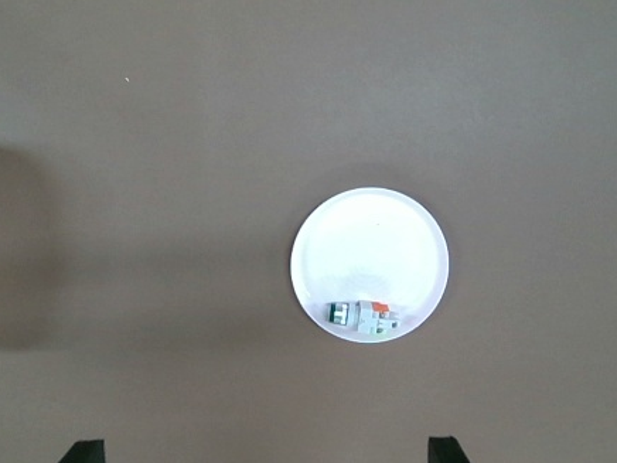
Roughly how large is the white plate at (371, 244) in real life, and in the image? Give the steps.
Physical span ≈ 18.5 cm
Edge pixels: (314, 320), (425, 209)
Span in the image = √((425 - 314)² + (320 - 209)²) = 157 px
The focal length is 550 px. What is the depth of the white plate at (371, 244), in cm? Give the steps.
Depth = focal length × physical span / span in the image = 550 × 18.5 / 157 = 64.8 cm
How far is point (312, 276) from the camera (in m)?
0.662
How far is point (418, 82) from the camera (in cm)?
62.7
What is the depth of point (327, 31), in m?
0.621
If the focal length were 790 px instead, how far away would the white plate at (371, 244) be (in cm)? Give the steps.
Depth = focal length × physical span / span in the image = 790 × 18.5 / 157 = 93.1 cm
